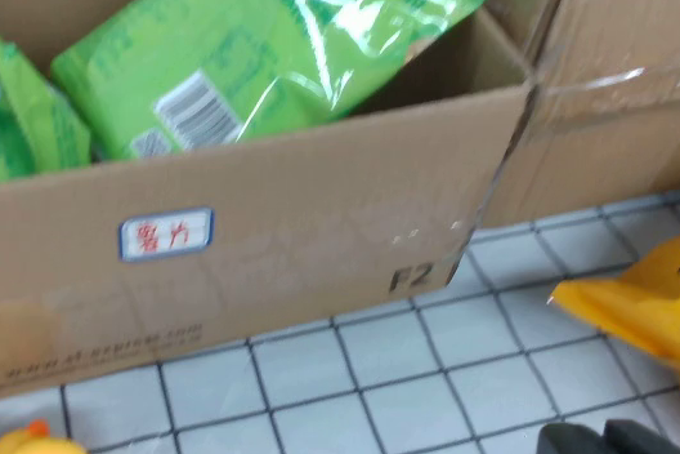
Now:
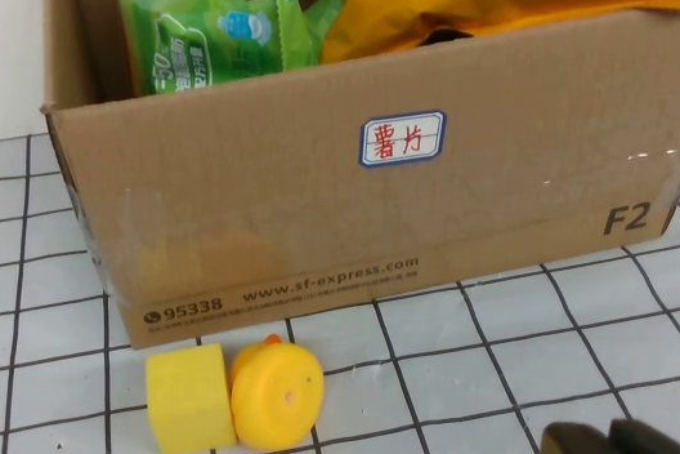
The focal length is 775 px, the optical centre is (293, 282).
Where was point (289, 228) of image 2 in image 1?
[49, 315]
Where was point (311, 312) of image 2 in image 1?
[88, 378]
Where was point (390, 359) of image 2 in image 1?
[170, 431]
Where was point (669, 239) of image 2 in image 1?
[453, 289]
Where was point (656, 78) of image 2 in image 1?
[431, 167]
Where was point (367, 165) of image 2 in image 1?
[129, 260]
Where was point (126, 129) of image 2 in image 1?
out of view
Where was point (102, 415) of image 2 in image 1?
out of view
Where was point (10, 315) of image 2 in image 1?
out of view
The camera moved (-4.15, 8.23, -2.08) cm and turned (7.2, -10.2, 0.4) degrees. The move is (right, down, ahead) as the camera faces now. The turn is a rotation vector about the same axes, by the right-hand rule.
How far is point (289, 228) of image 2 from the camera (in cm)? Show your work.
Same point in image 1: (49, 315)
Lens distortion: small
Without the rotation = (49, 315) rotated by (-7.2, 10.2, -0.4) degrees = (193, 412)
Disparity in y = 412 - 228 = 184 px
Pixels from centre = 412 - 282 = 130 px
Depth = (focal length · move down - pixels from centre · move ahead) / disparity = (775 · 8.23 - 130 · (-2.08)) / 184 = (6378.25 - (-270.4)) / 184 = 6648.65 / 184 = 36.1 cm
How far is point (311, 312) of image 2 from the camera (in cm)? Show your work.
Same point in image 1: (88, 378)
Lens distortion: small
Without the rotation = (88, 378) rotated by (-7.2, 10.2, -0.4) degrees = (229, 476)
Disparity in y = 476 - 312 = 164 px
Pixels from centre = 476 - 282 = 194 px
Depth = (focal length · move down - pixels from centre · move ahead) / disparity = (775 · 8.23 - 194 · (-2.08)) / 164 = (6378.25 - (-403.52)) / 164 = 6781.77 / 164 = 41.4 cm
